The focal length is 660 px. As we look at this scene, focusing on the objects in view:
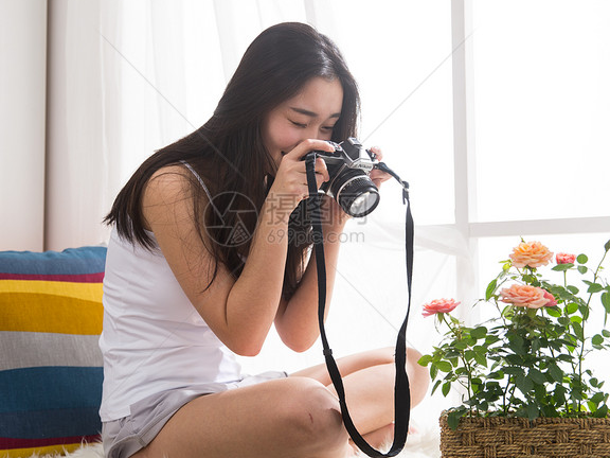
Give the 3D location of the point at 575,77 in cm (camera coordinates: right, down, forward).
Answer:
(54, -30, 133)

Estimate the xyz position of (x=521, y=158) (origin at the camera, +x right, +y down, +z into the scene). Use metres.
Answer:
(0.46, -0.15, 1.40)

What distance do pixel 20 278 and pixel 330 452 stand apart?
2.67ft

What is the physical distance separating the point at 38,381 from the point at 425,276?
838 millimetres

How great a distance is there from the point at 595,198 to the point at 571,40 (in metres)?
0.32

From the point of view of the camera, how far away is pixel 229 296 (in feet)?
3.60

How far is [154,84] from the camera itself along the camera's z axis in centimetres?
169

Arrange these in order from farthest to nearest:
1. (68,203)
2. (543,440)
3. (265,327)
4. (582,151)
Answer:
(68,203)
(582,151)
(265,327)
(543,440)

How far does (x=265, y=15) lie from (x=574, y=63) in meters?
0.67

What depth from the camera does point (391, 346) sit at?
1450 millimetres

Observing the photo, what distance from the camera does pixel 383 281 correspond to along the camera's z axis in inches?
57.7

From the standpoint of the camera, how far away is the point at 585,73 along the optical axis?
4.32 ft

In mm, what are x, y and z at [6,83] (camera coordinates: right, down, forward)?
(-804, -393, 1741)

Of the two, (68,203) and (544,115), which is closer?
(544,115)

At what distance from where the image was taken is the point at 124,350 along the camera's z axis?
3.82 feet

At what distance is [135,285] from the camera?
1.19 m

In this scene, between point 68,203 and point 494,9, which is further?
point 68,203

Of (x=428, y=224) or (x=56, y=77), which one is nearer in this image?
(x=428, y=224)

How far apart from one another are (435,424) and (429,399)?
80 mm

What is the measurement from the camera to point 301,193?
1.07 meters

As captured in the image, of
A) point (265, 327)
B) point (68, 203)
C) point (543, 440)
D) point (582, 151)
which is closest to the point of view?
point (543, 440)

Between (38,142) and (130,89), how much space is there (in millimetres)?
332

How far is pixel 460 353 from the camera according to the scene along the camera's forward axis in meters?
0.93
